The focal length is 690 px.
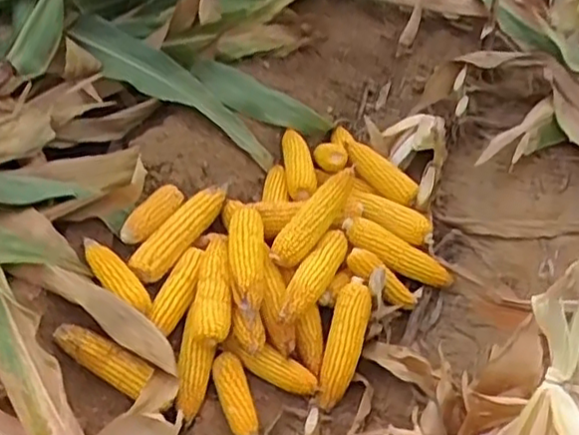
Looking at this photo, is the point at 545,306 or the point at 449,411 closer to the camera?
the point at 545,306

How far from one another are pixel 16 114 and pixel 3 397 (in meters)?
0.480

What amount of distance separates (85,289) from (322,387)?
0.373 m

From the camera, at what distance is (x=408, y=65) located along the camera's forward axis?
1588 mm

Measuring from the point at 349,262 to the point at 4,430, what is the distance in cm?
56.5

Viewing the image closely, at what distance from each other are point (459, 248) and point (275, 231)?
0.357 m

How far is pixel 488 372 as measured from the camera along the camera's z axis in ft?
2.544

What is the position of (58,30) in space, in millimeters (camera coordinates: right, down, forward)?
(-399, -323, 1204)

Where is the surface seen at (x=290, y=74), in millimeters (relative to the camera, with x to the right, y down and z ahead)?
(2, -307, 1479)

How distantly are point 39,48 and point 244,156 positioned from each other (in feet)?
1.305

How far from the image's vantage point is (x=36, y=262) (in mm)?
998

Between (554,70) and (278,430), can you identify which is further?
(554,70)

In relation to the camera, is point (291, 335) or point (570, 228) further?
point (570, 228)

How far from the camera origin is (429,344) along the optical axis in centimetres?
110.6

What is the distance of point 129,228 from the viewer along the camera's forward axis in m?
1.102

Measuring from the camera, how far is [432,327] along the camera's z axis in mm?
1132

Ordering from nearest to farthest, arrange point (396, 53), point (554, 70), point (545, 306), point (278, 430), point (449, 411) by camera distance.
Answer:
point (545, 306) → point (449, 411) → point (278, 430) → point (554, 70) → point (396, 53)

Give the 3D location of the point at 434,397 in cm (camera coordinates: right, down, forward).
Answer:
(19.1, 23.7, 89.8)

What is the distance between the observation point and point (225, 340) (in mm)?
1046

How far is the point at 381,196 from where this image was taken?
1212mm

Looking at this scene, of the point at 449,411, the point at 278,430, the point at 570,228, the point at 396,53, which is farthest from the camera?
the point at 396,53

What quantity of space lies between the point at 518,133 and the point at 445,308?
354 millimetres

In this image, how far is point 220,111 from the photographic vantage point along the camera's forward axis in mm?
1277
